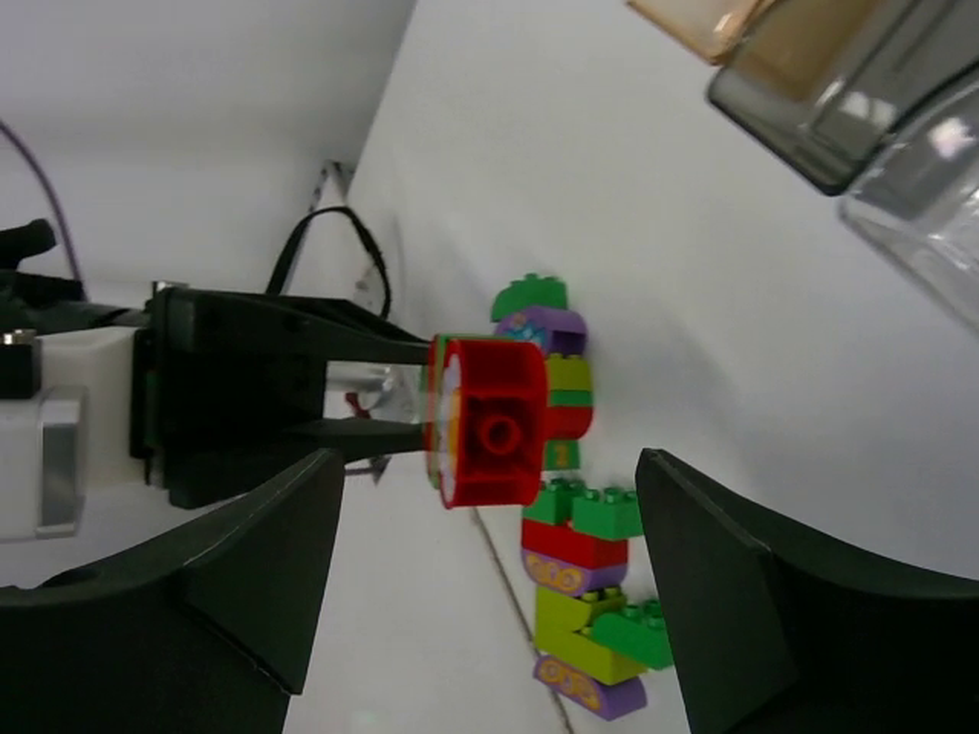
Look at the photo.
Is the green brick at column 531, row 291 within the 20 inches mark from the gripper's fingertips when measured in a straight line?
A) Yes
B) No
A) Yes
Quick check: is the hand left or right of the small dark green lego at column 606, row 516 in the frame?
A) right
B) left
B) left
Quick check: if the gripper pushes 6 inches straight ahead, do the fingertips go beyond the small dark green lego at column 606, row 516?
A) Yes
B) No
A) Yes
